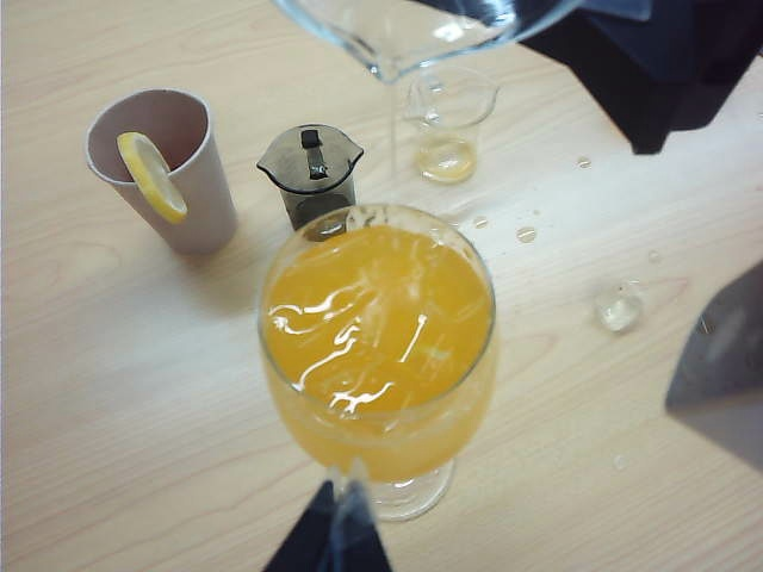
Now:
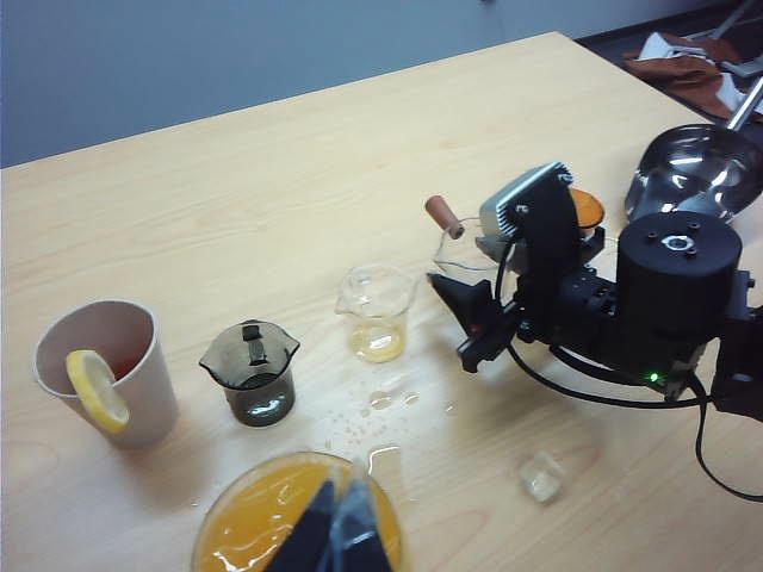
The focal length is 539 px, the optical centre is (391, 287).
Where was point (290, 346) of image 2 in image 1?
[353, 153]
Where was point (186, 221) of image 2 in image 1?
[238, 25]
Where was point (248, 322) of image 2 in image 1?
[305, 126]
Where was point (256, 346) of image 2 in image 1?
[315, 156]
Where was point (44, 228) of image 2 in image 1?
[92, 31]
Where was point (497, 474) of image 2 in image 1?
[570, 301]
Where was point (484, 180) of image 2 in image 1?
out of view
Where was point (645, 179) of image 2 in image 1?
out of view
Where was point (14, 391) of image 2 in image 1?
[74, 194]
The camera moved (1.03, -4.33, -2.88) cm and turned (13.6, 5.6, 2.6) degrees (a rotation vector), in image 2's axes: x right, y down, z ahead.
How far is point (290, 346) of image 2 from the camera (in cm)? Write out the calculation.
Same point in image 1: (353, 153)
Lens distortion: small
Without the rotation = (353, 153) rotated by (-13.6, -5.6, -2.6) degrees = (298, 286)
Disparity in y = 286 − 346 = -60 px
Pixels from centre = 286 − 287 = -1 px
Depth = (focal length × move down − pixels from centre × move ahead) ÷ disparity = (539 × (-4.33) − (-1) × (-2.88)) ÷ (-60) = (-2333.87 − 2.88) ÷ (-60) = -2336.75 ÷ (-60) = 38.9 cm
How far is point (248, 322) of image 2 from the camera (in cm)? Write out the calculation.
Same point in image 1: (305, 126)
Lens distortion: small
Without the rotation = (305, 126) rotated by (-13.6, -5.6, -2.6) degrees = (250, 262)
Disparity in y = 262 − 322 = -60 px
Pixels from centre = 262 − 287 = -25 px
Depth = (focal length × move down − pixels from centre × move ahead) ÷ disparity = (539 × (-4.33) − (-25) × (-2.88)) ÷ (-60) = (-2333.87 − 72) ÷ (-60) = -2405.87 ÷ (-60) = 40.1 cm
